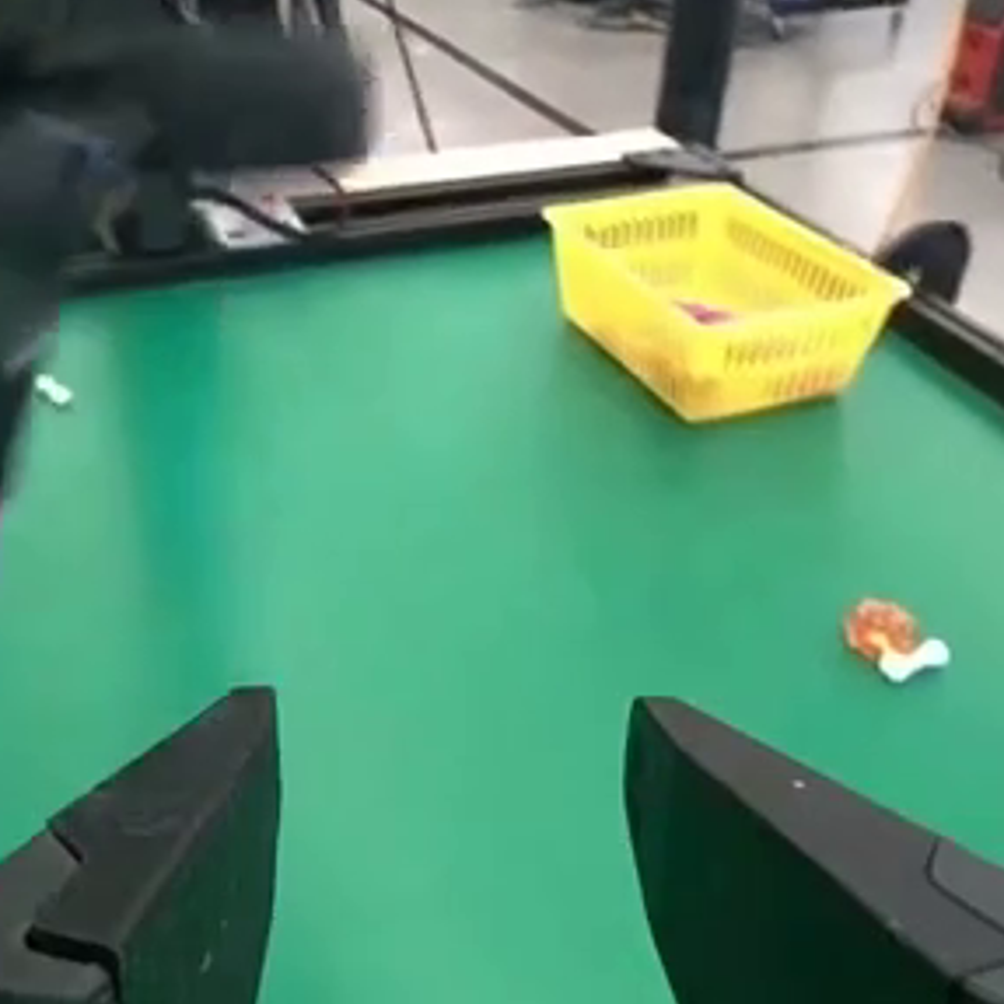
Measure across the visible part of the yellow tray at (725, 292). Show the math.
Real size ≈ 17.3 cm
Edge pixels: (547, 214), (850, 382)
Size in the image = sqrt((850 - 547)^2 + (382 - 214)^2) = 346 px
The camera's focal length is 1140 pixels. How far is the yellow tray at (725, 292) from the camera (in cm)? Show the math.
Distance from the camera = focal length * real size / size in the image = 1140 * 17.3 / 346 = 57.0 cm
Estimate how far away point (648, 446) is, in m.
0.516
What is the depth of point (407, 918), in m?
0.313
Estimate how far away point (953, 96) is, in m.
3.428
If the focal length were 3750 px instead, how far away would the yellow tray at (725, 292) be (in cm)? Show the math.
Distance from the camera = focal length * real size / size in the image = 3750 * 17.3 / 346 = 187.5 cm
